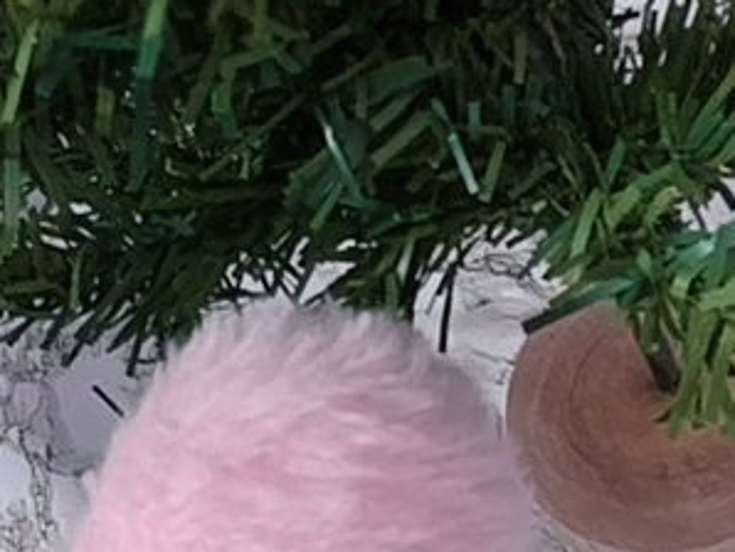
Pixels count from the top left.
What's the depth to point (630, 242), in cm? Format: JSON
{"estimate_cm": 13.0}
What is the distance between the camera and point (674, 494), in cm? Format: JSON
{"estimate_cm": 21.3}
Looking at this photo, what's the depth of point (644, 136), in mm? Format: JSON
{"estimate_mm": 141}
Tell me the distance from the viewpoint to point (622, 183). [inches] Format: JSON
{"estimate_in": 5.4}
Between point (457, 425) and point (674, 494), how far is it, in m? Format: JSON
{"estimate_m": 0.160}
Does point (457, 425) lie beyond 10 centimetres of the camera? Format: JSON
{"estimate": false}
